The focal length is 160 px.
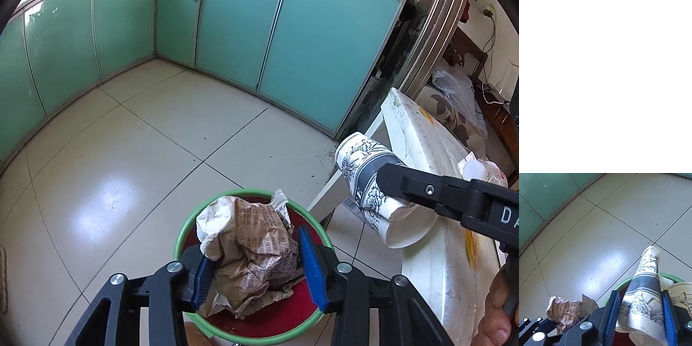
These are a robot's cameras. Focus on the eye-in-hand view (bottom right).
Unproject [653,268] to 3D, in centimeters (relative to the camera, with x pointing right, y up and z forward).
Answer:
(3.9, -0.7, 12.5)

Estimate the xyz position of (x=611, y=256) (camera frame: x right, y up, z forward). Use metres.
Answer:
(0.028, 0.016, 0.773)

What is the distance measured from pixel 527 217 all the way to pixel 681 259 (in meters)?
1.199

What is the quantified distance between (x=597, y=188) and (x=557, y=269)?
28.13 inches

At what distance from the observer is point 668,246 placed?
2.096 feet

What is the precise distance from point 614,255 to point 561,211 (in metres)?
0.785

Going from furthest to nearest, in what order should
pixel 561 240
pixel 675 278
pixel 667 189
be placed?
pixel 561 240, pixel 667 189, pixel 675 278

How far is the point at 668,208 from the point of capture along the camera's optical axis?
742mm

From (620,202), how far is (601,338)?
97.1 cm

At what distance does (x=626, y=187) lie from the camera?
3.350 feet

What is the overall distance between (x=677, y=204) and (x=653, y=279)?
751mm

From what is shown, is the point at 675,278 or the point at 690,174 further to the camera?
the point at 690,174

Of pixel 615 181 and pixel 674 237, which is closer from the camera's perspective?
pixel 674 237

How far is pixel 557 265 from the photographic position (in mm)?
961

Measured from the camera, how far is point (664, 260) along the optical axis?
2.020 ft

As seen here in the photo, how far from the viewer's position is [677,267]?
0.572m

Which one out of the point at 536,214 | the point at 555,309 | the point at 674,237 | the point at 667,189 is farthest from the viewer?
the point at 536,214

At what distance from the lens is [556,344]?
74mm

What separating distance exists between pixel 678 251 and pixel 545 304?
75.5 cm

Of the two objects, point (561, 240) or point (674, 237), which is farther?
point (561, 240)

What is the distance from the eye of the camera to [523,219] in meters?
1.194

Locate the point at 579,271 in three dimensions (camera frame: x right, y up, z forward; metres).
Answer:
(-0.137, -0.061, 0.833)

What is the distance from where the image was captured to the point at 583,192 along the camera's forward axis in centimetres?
129.7
